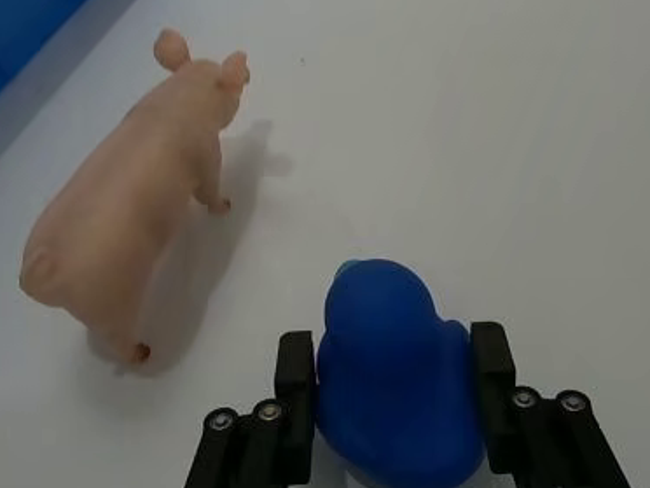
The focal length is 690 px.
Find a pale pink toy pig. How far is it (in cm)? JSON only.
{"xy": [98, 238], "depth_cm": 16.3}
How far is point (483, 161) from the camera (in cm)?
23.7
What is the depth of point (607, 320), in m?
0.202
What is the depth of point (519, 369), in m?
0.193
